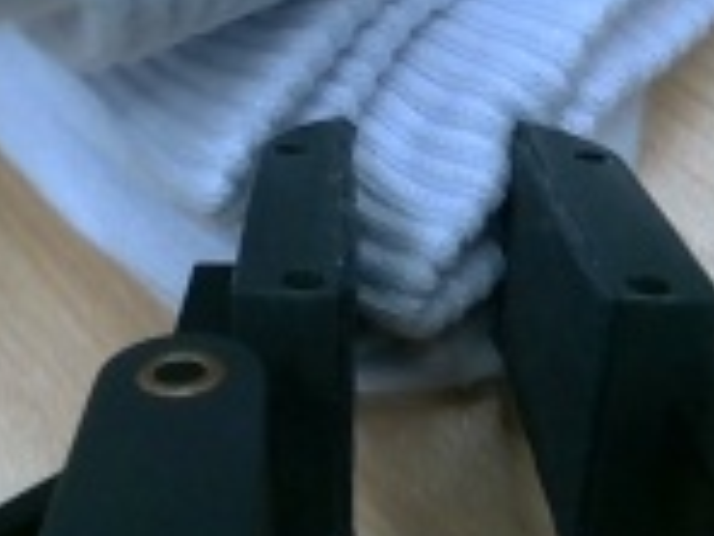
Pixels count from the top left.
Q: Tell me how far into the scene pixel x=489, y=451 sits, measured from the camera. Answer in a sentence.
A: It's roughly 4.1 inches from the lens.
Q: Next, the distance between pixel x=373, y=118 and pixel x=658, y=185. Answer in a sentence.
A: They're about 1.5 inches apart.
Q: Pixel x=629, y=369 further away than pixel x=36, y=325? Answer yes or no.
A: no
